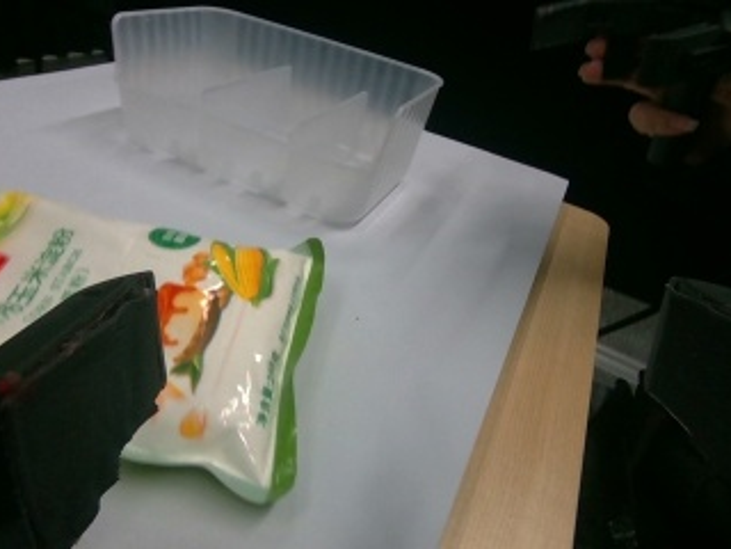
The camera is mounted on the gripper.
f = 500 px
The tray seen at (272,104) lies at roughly 440 millimetres from the camera.
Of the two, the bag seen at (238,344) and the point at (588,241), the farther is the point at (588,241).
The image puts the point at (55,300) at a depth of 217 millimetres.
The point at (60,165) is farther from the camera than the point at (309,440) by 138 millimetres.
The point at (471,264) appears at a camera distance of 360 millimetres.
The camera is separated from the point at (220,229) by 330 millimetres.
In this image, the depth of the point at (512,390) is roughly 292 millimetres.
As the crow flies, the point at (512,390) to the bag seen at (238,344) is 166 millimetres.
